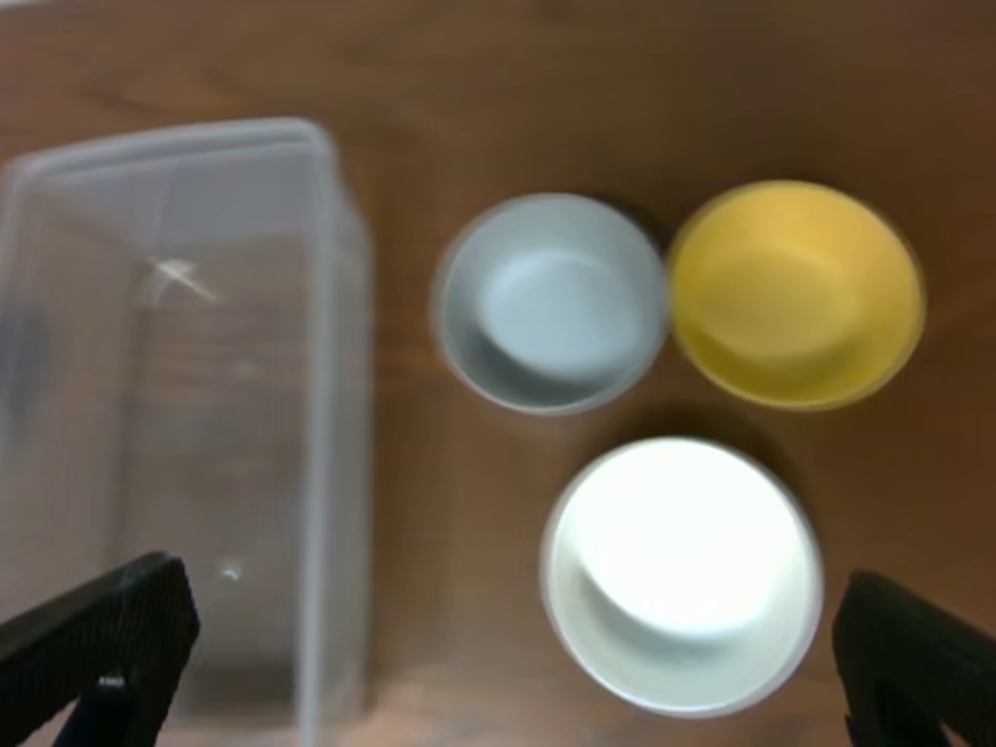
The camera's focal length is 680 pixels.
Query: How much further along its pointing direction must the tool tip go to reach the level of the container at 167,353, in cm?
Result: 31.6 cm
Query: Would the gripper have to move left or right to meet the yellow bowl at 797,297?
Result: right
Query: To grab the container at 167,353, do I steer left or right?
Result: left
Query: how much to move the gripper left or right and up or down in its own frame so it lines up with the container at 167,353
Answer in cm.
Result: left by 21.5 cm and down by 9.5 cm
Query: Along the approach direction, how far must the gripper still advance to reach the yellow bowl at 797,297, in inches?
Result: 11.1 in
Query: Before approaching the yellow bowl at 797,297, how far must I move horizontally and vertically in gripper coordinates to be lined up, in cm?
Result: right by 15.9 cm and down by 4.5 cm
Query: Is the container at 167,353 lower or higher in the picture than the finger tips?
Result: higher
